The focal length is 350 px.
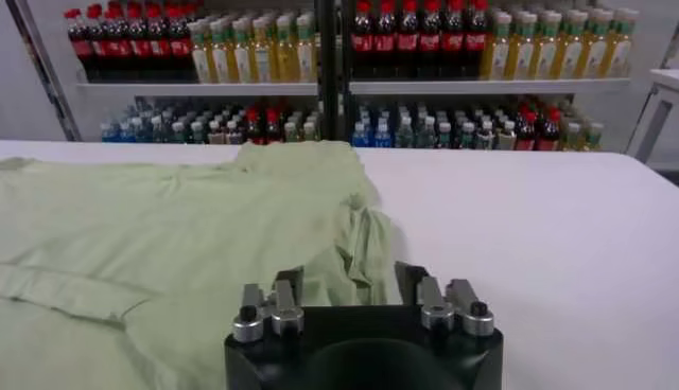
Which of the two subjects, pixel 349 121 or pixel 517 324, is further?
pixel 349 121

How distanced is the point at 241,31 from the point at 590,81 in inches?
44.31

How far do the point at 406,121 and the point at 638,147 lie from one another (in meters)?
0.680

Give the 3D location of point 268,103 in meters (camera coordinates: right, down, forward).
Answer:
(-0.299, -0.386, 1.411)

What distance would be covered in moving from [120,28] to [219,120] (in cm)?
42.4

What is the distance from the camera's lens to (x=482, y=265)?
318mm

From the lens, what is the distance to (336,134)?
1.218m

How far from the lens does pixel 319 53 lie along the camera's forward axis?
1078 mm

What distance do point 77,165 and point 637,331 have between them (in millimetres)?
666

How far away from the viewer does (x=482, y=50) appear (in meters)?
1.125

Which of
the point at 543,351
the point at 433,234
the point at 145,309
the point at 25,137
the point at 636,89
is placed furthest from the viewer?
the point at 25,137

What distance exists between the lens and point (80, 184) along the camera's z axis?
17.98 inches

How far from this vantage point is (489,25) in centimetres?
110.4

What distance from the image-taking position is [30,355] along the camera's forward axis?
24.7 centimetres

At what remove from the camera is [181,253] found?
1.110ft

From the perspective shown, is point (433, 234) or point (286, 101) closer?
point (433, 234)

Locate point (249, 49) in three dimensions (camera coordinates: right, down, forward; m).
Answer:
(-0.313, -0.502, 1.171)

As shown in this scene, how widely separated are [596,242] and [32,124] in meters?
2.745

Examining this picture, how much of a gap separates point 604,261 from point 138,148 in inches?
24.68

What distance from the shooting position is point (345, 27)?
3.568ft

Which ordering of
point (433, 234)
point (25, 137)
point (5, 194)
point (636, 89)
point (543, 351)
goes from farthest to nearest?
point (25, 137) > point (636, 89) > point (5, 194) > point (433, 234) > point (543, 351)

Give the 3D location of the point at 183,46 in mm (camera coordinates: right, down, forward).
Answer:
(-543, -519, 1182)
